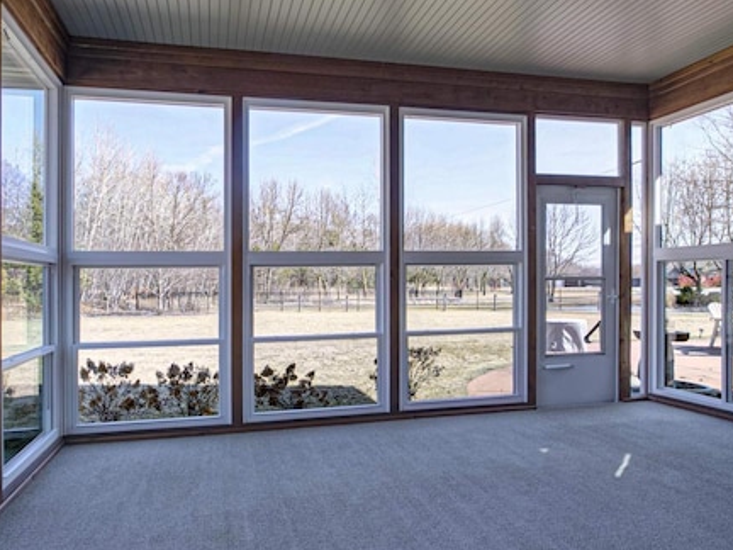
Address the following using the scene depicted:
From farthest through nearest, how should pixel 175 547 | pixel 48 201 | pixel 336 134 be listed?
pixel 336 134
pixel 48 201
pixel 175 547

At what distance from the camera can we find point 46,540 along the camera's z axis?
2.46 metres

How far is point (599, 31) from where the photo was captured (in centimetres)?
441

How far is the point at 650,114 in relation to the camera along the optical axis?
5.75m

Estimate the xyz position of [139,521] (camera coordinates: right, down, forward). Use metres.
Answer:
(-1.21, 1.32, 2.70)

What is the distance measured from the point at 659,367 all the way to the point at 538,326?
56.6 inches

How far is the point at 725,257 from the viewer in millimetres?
5061

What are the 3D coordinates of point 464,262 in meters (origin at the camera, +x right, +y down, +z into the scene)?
(0.93, -0.12, 5.17)

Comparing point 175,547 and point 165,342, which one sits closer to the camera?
point 175,547

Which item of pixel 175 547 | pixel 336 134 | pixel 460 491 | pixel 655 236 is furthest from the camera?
pixel 655 236

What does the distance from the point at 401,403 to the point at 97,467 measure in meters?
2.62

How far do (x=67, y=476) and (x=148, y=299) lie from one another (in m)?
1.46

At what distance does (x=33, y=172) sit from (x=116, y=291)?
1110mm

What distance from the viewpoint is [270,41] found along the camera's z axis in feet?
14.0

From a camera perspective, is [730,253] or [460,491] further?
[730,253]

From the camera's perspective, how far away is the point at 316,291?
471cm

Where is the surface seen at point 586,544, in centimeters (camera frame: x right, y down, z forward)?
(105, 129, 262)

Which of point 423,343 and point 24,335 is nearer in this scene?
point 24,335

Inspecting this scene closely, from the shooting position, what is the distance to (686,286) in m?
5.47

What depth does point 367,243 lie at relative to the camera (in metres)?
4.88

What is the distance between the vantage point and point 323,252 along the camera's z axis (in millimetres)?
4706

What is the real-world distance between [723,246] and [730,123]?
112cm

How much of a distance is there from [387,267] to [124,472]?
274cm
